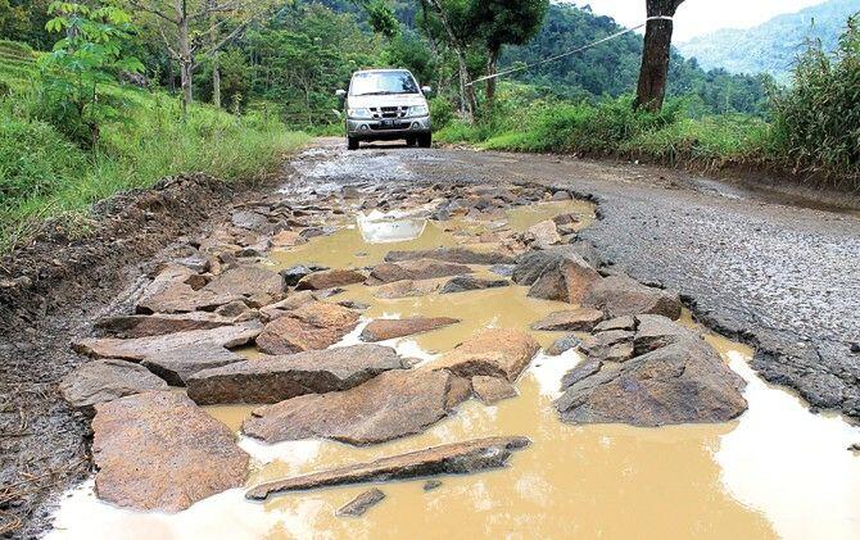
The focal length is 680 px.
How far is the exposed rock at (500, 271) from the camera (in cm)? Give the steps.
Opposite edges: (488, 269), (513, 270)
Real span ≈ 14.1 cm
Span in the image = √((513 − 488)² + (270 − 269)²) = 25 px
Depth = focal length × real span / span in the image = 680 × 14.1 / 25 = 383.5 cm
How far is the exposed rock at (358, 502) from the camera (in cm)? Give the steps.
Opposite edges: (342, 516), (381, 489)
Real span ≈ 11.8 cm
Span in the image = √((381 − 342)² + (516 − 489)²) = 47 px
Depth = focal length × real span / span in the image = 680 × 11.8 / 47 = 170.7 cm
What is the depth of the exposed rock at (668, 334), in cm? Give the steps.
Opposite edges: (635, 353), (704, 338)
Real span ≈ 25.6 cm
Span in the image = √((704 − 635)² + (353 − 338)²) = 71 px
Depth = focal length × real span / span in the image = 680 × 25.6 / 71 = 245.2 cm
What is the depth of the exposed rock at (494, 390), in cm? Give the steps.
Opposite edges: (472, 390), (516, 391)
Real span ≈ 14.8 cm
Span in the image = √((516 − 472)² + (391 − 390)²) = 44 px
Depth = focal length × real span / span in the image = 680 × 14.8 / 44 = 228.7 cm
